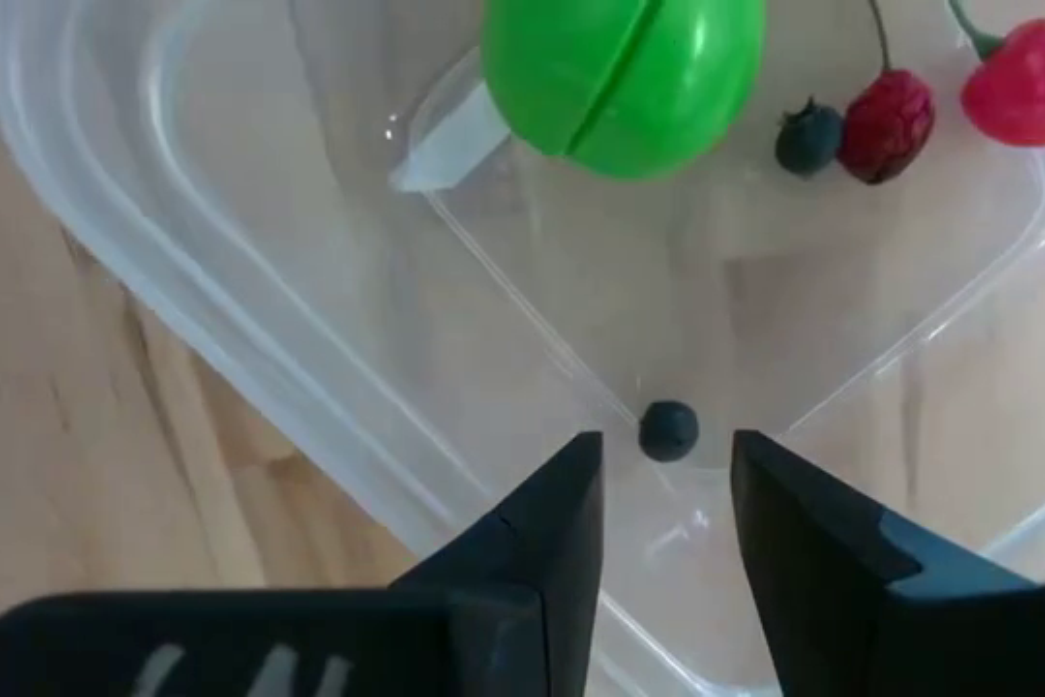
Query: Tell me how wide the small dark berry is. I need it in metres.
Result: 0.015 m
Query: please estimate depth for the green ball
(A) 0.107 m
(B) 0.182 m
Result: A
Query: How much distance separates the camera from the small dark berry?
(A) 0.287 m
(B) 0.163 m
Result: B
